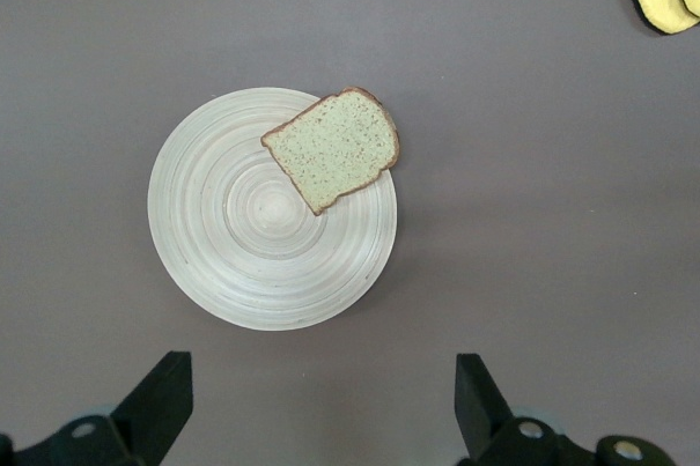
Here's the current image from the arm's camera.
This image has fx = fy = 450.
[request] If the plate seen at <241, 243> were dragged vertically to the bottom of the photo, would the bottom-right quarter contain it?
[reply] no
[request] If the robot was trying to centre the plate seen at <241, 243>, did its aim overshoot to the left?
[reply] no
